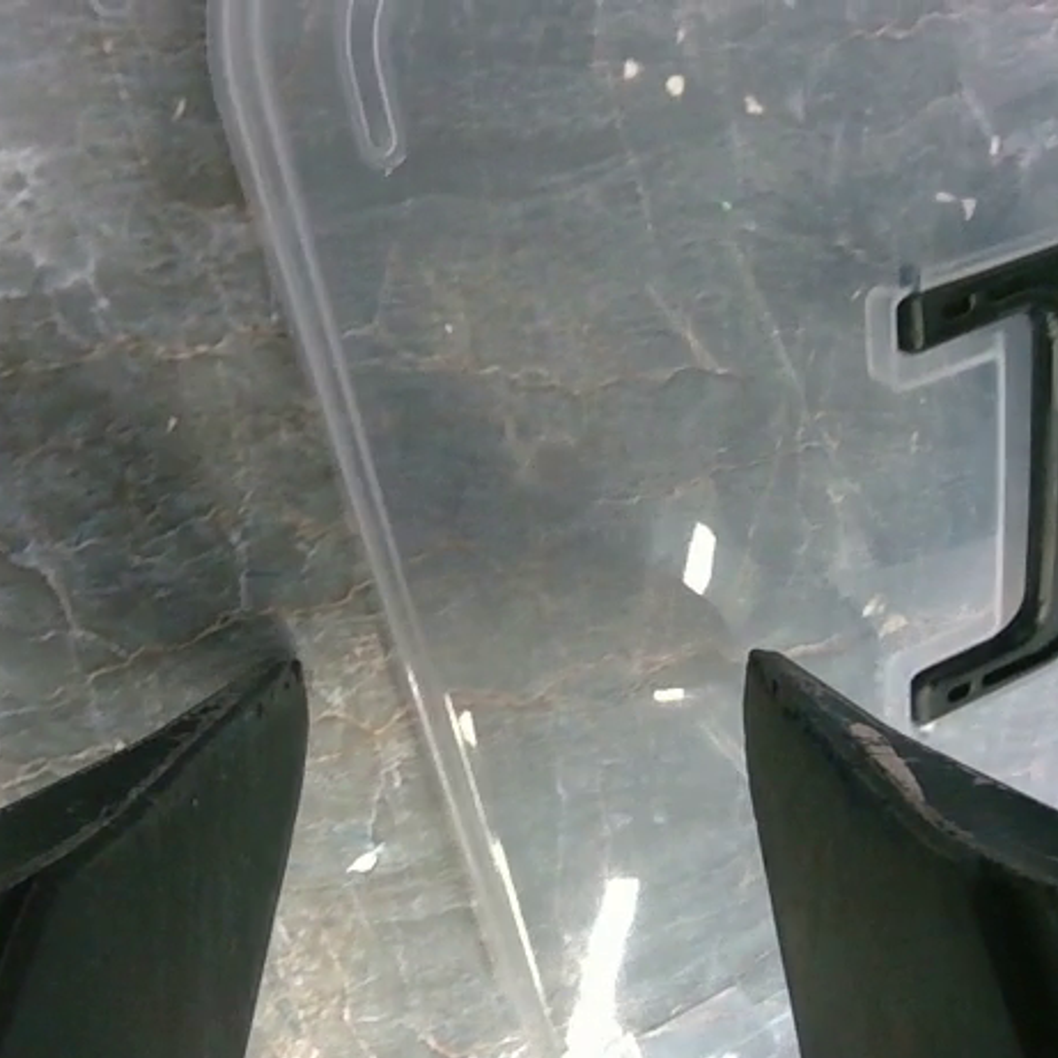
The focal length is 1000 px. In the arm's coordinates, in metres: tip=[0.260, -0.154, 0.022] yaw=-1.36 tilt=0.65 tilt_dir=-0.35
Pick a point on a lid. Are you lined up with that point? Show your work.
Lid: at (776, 281)
Spot straight below the gripper: (485, 639)
Offset right in the picture ~ 0.050 m
Offset up in the picture ~ 0.055 m
Picture right, in the arm's axes = (cos(yaw), sin(yaw)) = (cos(-1.36), sin(-1.36)) = (0.209, -0.978)
Picture up, in the arm's axes = (-sin(yaw), cos(yaw)) = (0.978, 0.209)
Move = offset right * picture right + offset up * picture up = 0.050 * (0.209, -0.978) + 0.055 * (0.978, 0.209) = (0.064, -0.037) m
Goal = tip + move = (0.260, -0.154) + (0.064, -0.037) = (0.324, -0.191) m
Length of the move = sqrt(0.064**2 + (-0.037)**2) = 0.074 m
Lined up (within 0.02 m)? 0.074 >= 0.02, so no
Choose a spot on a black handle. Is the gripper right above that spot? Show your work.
Black handle: at (1047, 285)
Spot straight below the gripper: (485, 639)
Offset right in the picture ~ 0.101 m
Offset up in the picture ~ 0.053 m
Picture right, in the arm's axes = (cos(yaw), sin(yaw)) = (cos(-1.36), sin(-1.36)) = (0.209, -0.978)
Picture up, in the arm's axes = (-sin(yaw), cos(yaw)) = (0.978, 0.209)
Move = offset right * picture right + offset up * picture up = 0.101 * (0.209, -0.978) + 0.053 * (0.978, 0.209) = (0.073, -0.088) m
Goal = tip + move = (0.260, -0.154) + (0.073, -0.088) = (0.333, -0.242) m
Length of the move = sqrt(0.073**2 + (-0.088)**2) = 0.114 m
Lined up (within 0.02 m)? 0.114 >= 0.02, so no
